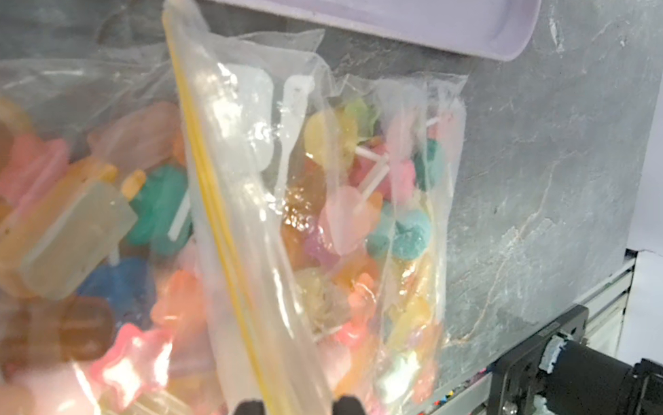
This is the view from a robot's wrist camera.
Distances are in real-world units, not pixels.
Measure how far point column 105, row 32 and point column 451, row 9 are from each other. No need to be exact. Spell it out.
one hundred sixty-three millimetres

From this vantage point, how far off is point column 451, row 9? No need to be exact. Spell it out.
two hundred eighteen millimetres

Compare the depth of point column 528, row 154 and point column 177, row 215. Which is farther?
point column 528, row 154

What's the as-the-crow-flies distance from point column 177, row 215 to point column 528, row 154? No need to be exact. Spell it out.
two hundred seventy millimetres

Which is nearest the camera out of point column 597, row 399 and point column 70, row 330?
point column 70, row 330

